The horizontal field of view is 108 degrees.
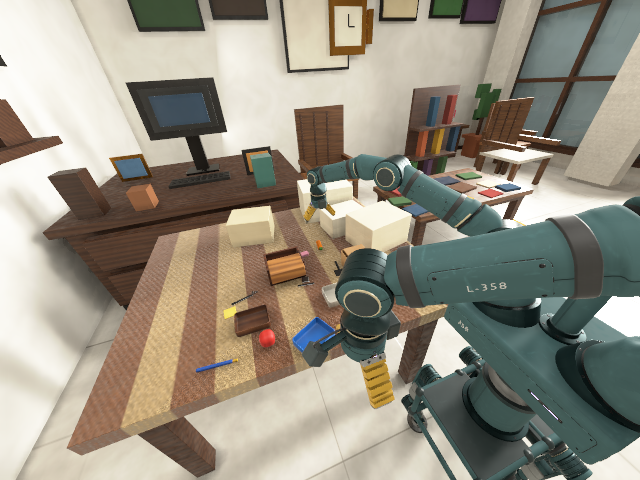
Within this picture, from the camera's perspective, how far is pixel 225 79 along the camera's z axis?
11.149 ft

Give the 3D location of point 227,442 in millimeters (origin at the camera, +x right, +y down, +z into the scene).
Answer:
(-473, 1034, 1189)

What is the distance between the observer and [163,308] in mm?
934

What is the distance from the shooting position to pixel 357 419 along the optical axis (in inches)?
48.70

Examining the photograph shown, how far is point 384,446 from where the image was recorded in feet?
3.74

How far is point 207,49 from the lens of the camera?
3171 mm

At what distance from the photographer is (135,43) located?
9.597 ft

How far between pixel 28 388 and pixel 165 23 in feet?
12.61

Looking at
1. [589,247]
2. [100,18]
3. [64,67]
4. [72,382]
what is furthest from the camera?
[100,18]

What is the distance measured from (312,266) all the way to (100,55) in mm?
4022

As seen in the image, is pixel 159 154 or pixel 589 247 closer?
pixel 589 247

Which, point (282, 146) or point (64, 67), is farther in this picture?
point (282, 146)

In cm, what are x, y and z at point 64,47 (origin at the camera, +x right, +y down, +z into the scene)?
(-251.2, -189.3, 228.9)

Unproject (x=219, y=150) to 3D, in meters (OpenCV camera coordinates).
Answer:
(-1.659, -1.477, 3.842)

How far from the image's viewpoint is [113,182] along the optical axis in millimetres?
2220

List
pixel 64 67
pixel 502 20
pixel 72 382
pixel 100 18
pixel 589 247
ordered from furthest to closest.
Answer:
pixel 502 20 → pixel 100 18 → pixel 64 67 → pixel 72 382 → pixel 589 247

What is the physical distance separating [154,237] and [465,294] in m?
1.92

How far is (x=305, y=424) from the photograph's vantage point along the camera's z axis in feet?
4.04

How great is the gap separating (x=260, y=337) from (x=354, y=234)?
64.6 cm

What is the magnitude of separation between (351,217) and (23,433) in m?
2.00

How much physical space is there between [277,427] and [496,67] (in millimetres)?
6115

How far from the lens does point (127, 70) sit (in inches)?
119.02

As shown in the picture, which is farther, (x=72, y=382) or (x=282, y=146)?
(x=282, y=146)
